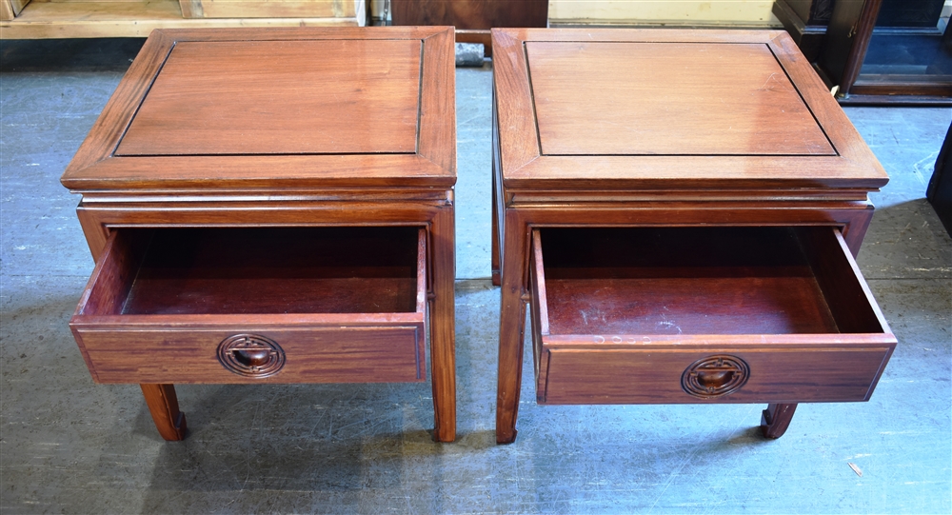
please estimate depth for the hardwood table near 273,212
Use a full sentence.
From where the picture was taken, the hardwood table near 273,212 is about 5.2 feet away.
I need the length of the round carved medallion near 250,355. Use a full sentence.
The estimate for the length of the round carved medallion near 250,355 is 0.3 feet.
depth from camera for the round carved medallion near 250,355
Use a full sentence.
The image puts the round carved medallion near 250,355 at a depth of 5.1 feet.
